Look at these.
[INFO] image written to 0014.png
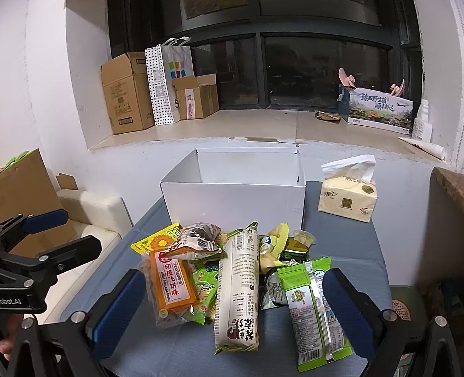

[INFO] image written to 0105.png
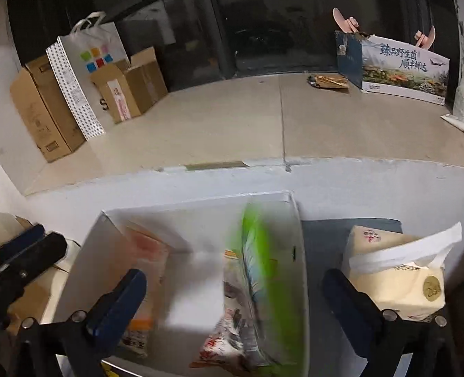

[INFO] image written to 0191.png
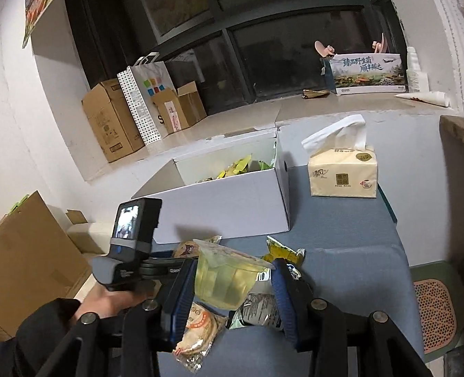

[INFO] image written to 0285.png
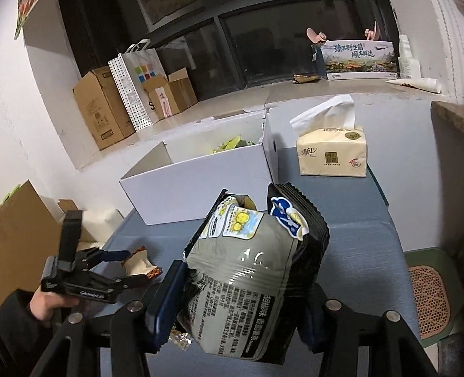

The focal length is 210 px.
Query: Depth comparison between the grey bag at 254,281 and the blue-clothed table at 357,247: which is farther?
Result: blue-clothed table
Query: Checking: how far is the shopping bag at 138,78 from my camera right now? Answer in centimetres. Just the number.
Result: 84
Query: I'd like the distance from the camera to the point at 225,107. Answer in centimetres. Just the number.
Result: 63
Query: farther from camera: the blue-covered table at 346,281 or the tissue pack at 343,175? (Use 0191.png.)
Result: tissue pack
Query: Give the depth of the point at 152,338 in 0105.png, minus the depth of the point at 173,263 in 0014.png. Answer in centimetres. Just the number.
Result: -9
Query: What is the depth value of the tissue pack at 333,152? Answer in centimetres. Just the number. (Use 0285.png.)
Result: 35
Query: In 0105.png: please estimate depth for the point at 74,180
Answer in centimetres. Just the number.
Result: 40
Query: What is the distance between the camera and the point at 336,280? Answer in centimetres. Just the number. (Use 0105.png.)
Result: 9
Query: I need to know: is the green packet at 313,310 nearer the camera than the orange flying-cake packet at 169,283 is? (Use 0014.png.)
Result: yes
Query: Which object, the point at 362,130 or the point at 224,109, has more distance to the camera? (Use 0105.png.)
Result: point at 224,109
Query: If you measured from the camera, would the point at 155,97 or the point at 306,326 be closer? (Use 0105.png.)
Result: point at 306,326
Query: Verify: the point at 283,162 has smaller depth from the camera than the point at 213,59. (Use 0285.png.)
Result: yes
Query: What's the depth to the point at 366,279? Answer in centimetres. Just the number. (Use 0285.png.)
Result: 19
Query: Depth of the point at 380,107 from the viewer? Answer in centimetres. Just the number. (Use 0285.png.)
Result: 41
